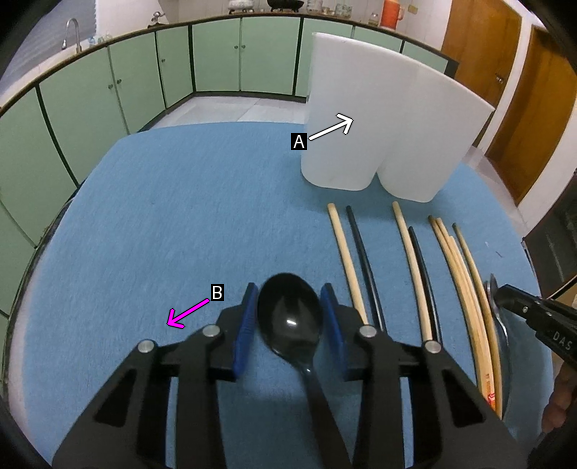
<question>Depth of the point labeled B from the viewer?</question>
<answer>About 0.110 m.</answer>
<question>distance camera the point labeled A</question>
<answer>About 0.131 m.</answer>
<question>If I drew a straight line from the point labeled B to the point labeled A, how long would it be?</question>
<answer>About 0.172 m.</answer>
